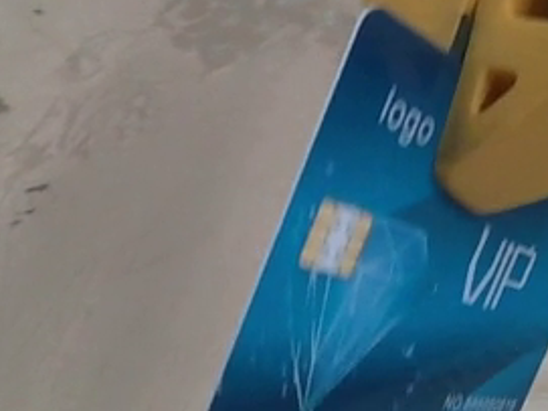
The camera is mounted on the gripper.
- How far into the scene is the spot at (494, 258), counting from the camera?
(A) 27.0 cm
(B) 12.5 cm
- (B)
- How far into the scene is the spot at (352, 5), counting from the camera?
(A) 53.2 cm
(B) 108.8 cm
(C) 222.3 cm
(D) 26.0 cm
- (A)
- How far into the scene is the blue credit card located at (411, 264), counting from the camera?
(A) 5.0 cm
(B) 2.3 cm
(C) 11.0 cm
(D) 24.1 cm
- (C)
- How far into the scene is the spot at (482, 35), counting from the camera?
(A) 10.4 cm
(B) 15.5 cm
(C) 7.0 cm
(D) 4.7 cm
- (A)
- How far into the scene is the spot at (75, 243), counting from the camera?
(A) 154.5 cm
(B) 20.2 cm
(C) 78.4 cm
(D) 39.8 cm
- (D)
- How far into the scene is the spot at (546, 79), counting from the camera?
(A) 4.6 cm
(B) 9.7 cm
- (B)
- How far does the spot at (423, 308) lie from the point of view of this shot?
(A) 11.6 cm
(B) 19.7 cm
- (A)
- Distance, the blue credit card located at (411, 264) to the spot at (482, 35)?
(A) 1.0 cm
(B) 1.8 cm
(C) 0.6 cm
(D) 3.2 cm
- (D)
